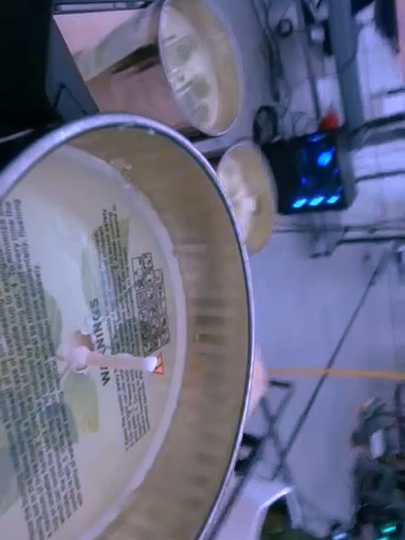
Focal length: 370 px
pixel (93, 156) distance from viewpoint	7 cm
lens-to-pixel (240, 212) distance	28 cm
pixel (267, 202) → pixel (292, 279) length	257 cm
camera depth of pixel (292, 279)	277 cm
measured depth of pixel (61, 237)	9 cm
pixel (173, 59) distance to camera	21 cm
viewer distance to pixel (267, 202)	28 cm
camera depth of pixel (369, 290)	428 cm
